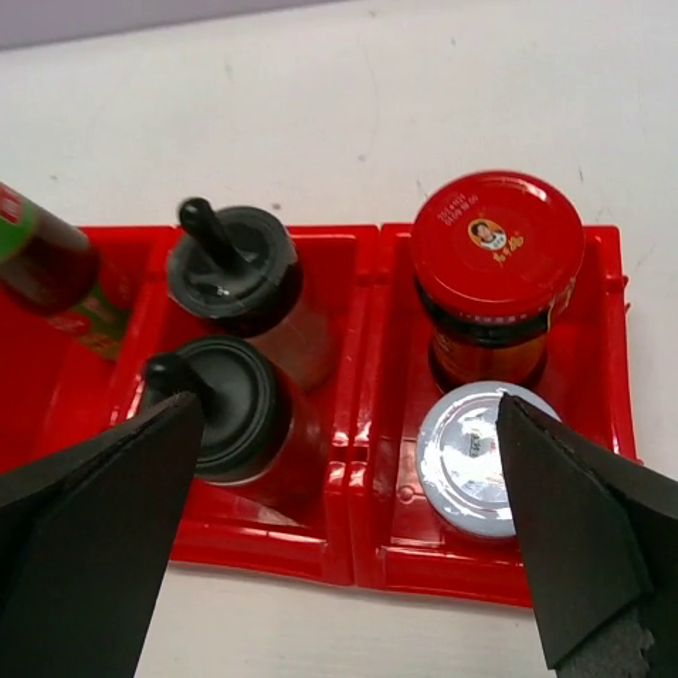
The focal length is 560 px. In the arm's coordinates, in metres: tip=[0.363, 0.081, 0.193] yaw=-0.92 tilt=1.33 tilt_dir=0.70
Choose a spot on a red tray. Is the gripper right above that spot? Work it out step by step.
Red tray: pixel (407, 551)
Spot straight below the gripper: (419, 509)
Error right in the picture ~ -0.002 m
Error up in the picture ~ -0.025 m
Picture right, in the arm's axes = (cos(yaw), sin(yaw)) = (cos(-0.92), sin(-0.92)) = (0.606, -0.796)
Picture up, in the arm's axes = (-sin(yaw), cos(yaw)) = (0.796, 0.606)
Move = error right * picture right + error up * picture up = -0.002 * (0.606, -0.796) + (-0.025) * (0.796, 0.606) = (-0.021, -0.014) m
New position = tip + move = (0.363, 0.081) + (-0.021, -0.014) = (0.342, 0.067) m
Distance to move = sqrt((-0.021)**2 + (-0.014)**2) = 0.025 m
Lined up (within 0.02 m)? 0.025 >= 0.02, so no
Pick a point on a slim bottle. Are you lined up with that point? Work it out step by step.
Slim bottle: pixel (41, 260)
Spot straight below the gripper: (419, 509)
Error right in the picture ~ -0.175 m
Error up in the picture ~ 0.107 m
Picture right, in the arm's axes = (cos(yaw), sin(yaw)) = (cos(-0.92), sin(-0.92)) = (0.606, -0.796)
Picture up, in the arm's axes = (-sin(yaw), cos(yaw)) = (0.796, 0.606)
Move = error right * picture right + error up * picture up = -0.175 * (0.606, -0.796) + 0.107 * (0.796, 0.606) = (-0.021, 0.204) m
New position = tip + move = (0.363, 0.081) + (-0.021, 0.204) = (0.342, 0.285) m
Distance to move = sqrt((-0.021)**2 + 0.204**2) = 0.205 m
Lined up (within 0.02 m)? 0.205 >= 0.02, so no
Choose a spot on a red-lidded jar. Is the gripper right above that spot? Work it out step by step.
Red-lidded jar: pixel (499, 244)
Spot straight below the gripper: (419, 509)
Error right in the picture ~ 0.048 m
Error up in the picture ~ 0.076 m
Picture right, in the arm's axes = (cos(yaw), sin(yaw)) = (cos(-0.92), sin(-0.92)) = (0.606, -0.796)
Picture up, in the arm's axes = (-sin(yaw), cos(yaw)) = (0.796, 0.606)
Move = error right * picture right + error up * picture up = 0.048 * (0.606, -0.796) + 0.076 * (0.796, 0.606) = (0.090, 0.008) m
New position = tip + move = (0.363, 0.081) + (0.090, 0.008) = (0.453, 0.089) m
Distance to move = sqrt(0.090**2 + 0.008**2) = 0.090 m
Lined up (within 0.02 m)? 0.090 >= 0.02, so no
